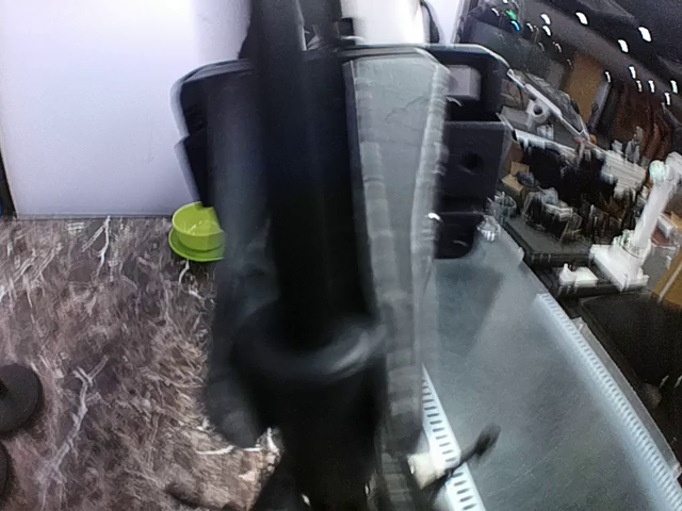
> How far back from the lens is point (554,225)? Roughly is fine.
275cm
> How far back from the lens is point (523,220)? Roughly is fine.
290cm
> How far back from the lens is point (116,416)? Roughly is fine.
35cm
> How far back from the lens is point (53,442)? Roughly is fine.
30cm
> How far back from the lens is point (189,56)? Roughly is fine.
59cm
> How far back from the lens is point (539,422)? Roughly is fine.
43cm
